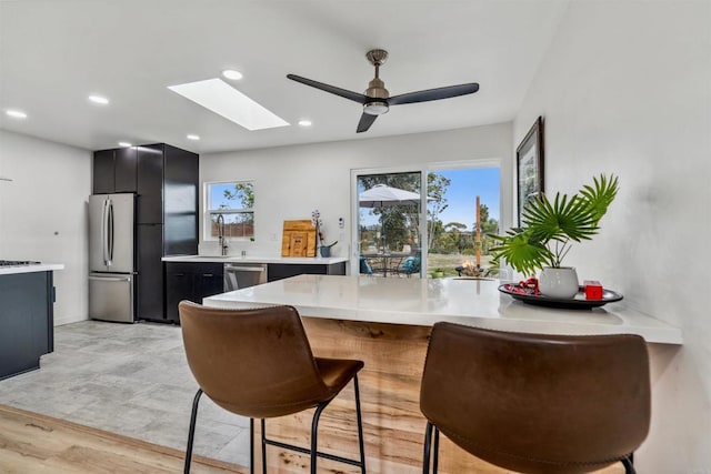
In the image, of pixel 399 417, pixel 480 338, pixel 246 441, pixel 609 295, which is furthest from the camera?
pixel 246 441

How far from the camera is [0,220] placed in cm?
409

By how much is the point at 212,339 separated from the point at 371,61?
7.16 feet

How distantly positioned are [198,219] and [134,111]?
2.07 meters

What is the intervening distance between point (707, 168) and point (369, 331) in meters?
1.16

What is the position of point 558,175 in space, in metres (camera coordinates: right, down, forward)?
(1.28, -0.39, 2.24)

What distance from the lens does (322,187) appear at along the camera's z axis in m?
4.83

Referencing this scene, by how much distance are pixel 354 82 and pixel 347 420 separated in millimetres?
2497

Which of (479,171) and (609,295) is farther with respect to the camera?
(479,171)

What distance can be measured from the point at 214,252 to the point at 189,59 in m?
3.28

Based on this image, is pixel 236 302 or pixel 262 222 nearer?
pixel 236 302

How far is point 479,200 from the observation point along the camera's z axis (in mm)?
4266

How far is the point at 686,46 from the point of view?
93 cm

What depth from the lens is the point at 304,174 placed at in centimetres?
492

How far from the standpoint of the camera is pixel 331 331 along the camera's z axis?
61.8 inches

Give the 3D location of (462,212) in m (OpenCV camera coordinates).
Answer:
(1.31, -0.30, 4.32)

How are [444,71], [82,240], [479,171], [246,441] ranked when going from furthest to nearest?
[82,240], [479,171], [444,71], [246,441]

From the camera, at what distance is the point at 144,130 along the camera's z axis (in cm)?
420

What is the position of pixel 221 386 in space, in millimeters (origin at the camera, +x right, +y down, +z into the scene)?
(-399, 447, 1057)

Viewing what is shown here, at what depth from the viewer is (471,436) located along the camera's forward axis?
0.80 m

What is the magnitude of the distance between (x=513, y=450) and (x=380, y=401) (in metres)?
0.79

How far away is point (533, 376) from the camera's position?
2.34 ft

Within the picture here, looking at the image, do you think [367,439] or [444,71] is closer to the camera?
[367,439]
